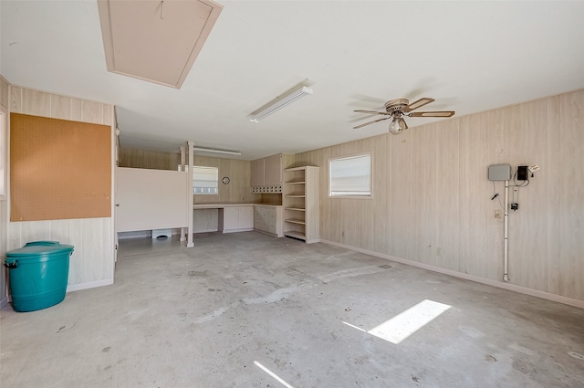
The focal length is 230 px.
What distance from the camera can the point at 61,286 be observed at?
107 inches

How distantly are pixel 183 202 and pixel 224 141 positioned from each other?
1753mm

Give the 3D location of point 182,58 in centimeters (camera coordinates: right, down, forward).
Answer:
(-100, -124, 215)

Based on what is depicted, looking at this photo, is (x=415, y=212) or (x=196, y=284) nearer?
(x=196, y=284)

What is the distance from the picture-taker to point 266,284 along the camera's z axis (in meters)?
3.37

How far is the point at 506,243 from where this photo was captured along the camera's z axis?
3287 mm

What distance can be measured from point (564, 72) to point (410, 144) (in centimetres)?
216

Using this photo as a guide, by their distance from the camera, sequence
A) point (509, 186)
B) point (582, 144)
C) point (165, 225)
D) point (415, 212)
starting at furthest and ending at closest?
1. point (165, 225)
2. point (415, 212)
3. point (509, 186)
4. point (582, 144)

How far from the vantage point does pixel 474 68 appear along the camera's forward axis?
2.31m

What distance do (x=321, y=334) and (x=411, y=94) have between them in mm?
2921

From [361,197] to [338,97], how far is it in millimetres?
2871

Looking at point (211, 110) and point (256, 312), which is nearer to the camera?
point (256, 312)

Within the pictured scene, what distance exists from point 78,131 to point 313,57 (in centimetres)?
323

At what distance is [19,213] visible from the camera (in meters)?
2.81

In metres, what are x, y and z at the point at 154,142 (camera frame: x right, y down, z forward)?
(-3.47, -1.29, 5.91)

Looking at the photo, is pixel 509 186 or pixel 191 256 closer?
pixel 509 186

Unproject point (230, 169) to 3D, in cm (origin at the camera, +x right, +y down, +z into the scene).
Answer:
(-227, -91, 864)

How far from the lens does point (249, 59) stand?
218cm

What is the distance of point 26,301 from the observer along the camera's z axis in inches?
98.6

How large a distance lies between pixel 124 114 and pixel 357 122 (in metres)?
3.88

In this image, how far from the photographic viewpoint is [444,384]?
1624 mm

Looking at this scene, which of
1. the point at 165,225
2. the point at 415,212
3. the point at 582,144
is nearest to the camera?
the point at 582,144

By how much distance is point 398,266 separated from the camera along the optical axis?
430 centimetres
